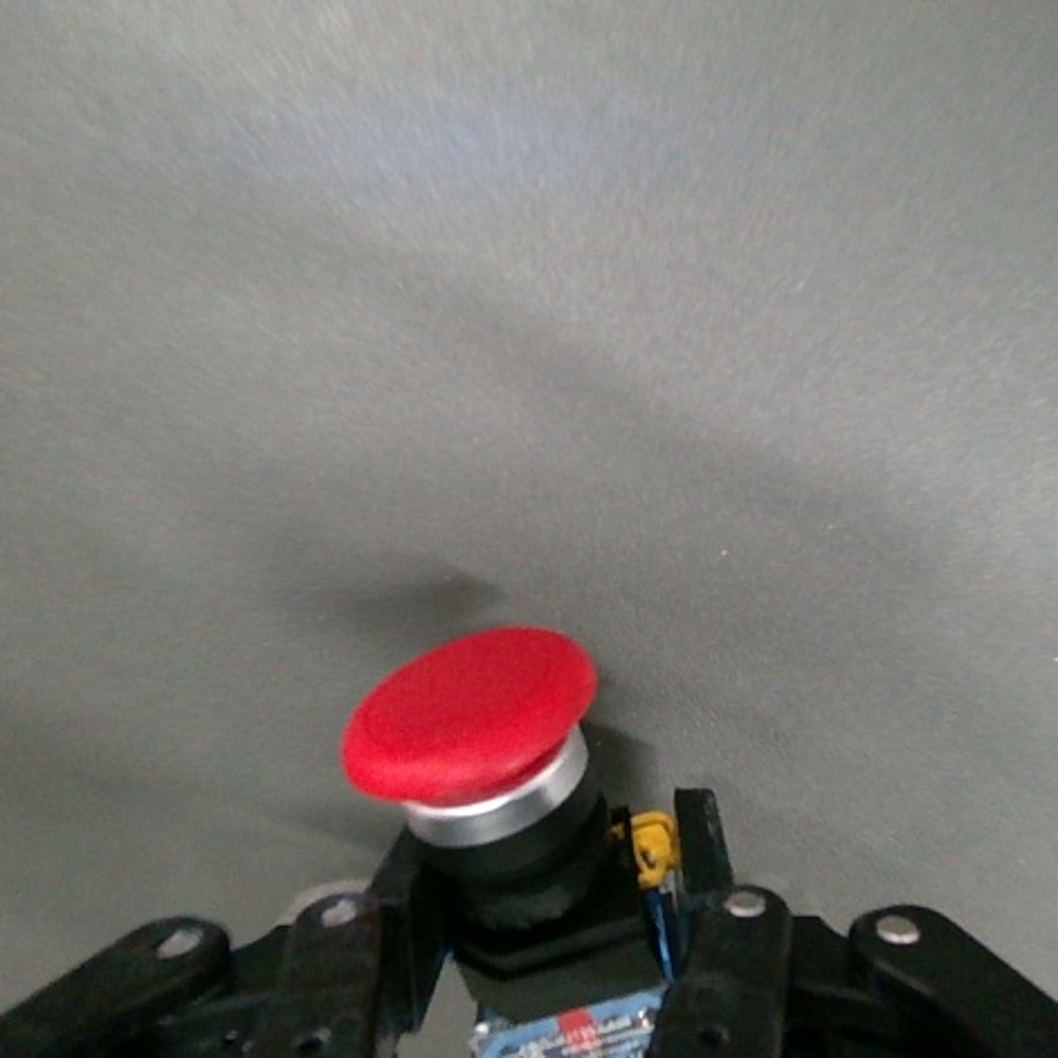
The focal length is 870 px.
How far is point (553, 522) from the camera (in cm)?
15.3
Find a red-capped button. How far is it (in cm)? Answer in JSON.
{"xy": [459, 728], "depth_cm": 12.6}
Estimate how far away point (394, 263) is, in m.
0.140
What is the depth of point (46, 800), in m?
0.161
